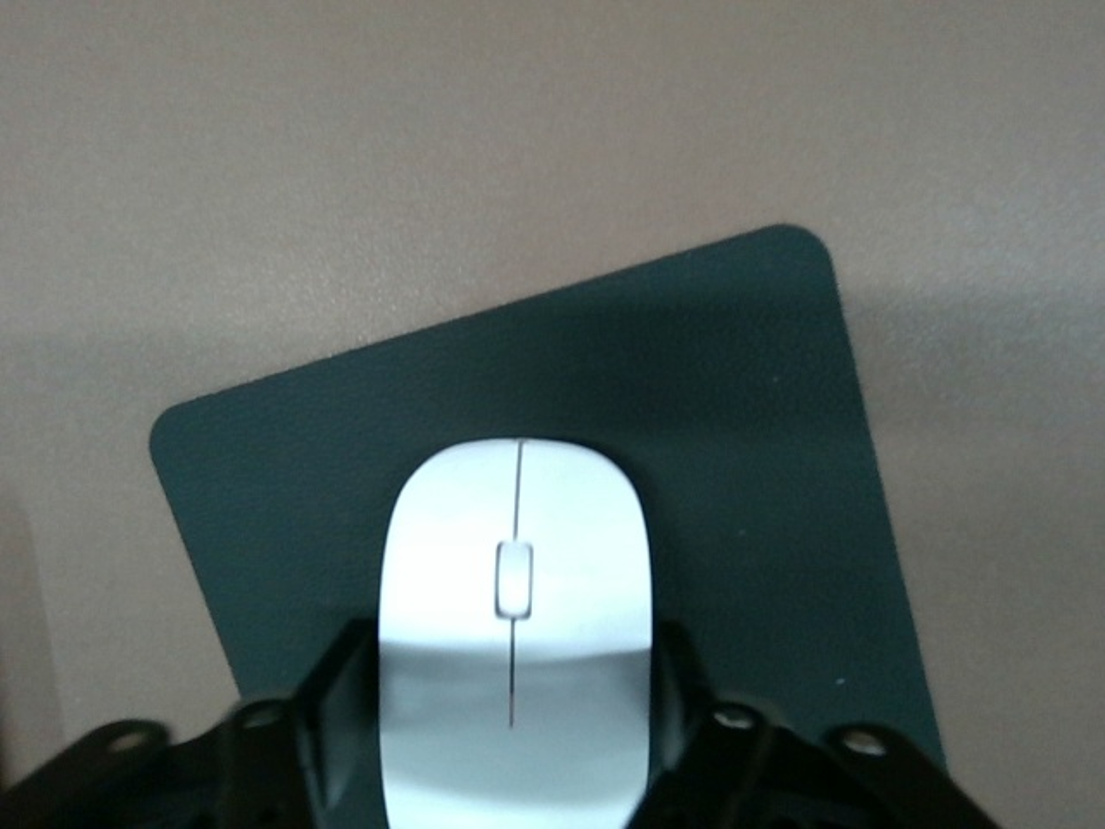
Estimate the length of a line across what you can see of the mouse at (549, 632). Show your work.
Actual span ≈ 5.5 cm
Edge pixels: (380, 632), (651, 632)
Span in the image = 651 − 380 = 271 px
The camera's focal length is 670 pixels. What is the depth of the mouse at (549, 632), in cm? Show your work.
Depth = focal length × actual span ÷ span in the image = 670 × 5.5 ÷ 271 = 13.6 cm
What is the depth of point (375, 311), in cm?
15.2
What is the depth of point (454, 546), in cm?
13.4
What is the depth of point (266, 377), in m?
0.15
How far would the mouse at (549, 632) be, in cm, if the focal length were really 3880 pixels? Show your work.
Depth = focal length × actual span ÷ span in the image = 3880 × 5.5 ÷ 271 = 78.7 cm
